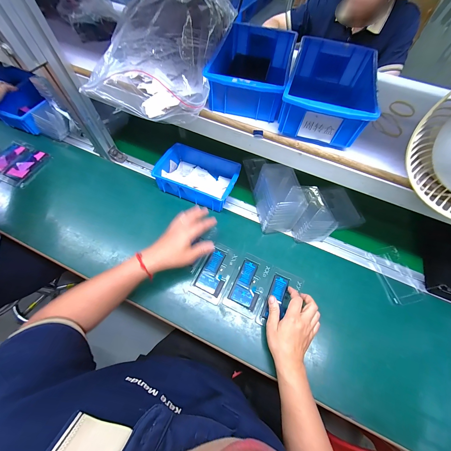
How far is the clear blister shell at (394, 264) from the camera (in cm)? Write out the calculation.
Edge pixels: (379, 249), (410, 303)
Real size ≈ 14.9 cm
Size in the image = √((410 − 379)² + (303 − 249)²) = 62 px
Focal length ≈ 210 px
Depth = focal length × real size ÷ size in the image = 210 × 14.9 ÷ 62 = 50.5 cm
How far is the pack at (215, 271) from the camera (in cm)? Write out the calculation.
Edge pixels: (228, 248), (202, 299)
Real size ≈ 13.0 cm
Size in the image = √((228 − 202)² + (299 − 248)²) = 57 px
Depth = focal length × real size ÷ size in the image = 210 × 13.0 ÷ 57 = 47.9 cm
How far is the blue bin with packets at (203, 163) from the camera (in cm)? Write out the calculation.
Edge pixels: (157, 161), (232, 189)
Real size ≈ 21.8 cm
Size in the image = √((232 − 157)² + (189 − 161)²) = 80 px
Depth = focal length × real size ÷ size in the image = 210 × 21.8 ÷ 80 = 57.2 cm
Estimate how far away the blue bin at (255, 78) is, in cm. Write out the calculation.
Edge pixels: (257, 26), (239, 116)
Real size ≈ 17.1 cm
Size in the image = √((257 − 239)² + (116 − 26)²) = 92 px
Depth = focal length × real size ÷ size in the image = 210 × 17.1 ÷ 92 = 39.0 cm
